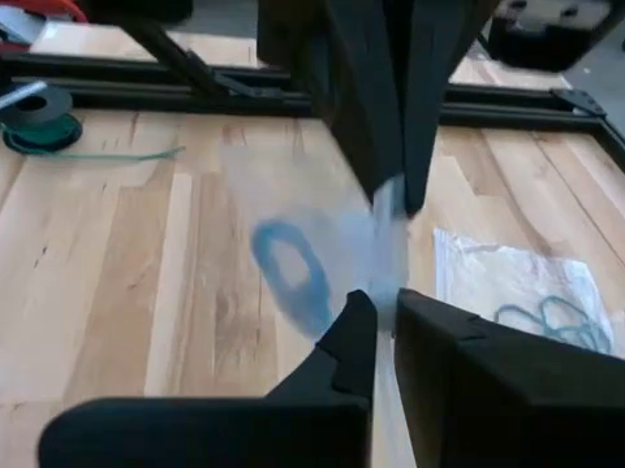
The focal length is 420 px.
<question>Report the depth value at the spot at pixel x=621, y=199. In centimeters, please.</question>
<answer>Looks like 47.3 centimeters.</answer>
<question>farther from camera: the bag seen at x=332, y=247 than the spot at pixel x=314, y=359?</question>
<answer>yes</answer>
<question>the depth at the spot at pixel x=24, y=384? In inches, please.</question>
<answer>The spot at pixel x=24, y=384 sits about 10.7 inches away.</answer>
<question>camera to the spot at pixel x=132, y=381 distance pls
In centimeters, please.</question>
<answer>It's roughly 28.1 centimeters from the lens.</answer>
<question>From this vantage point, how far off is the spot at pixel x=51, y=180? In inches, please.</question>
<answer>Approximately 15.3 inches.</answer>
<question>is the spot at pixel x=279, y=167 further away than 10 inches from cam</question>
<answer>yes</answer>
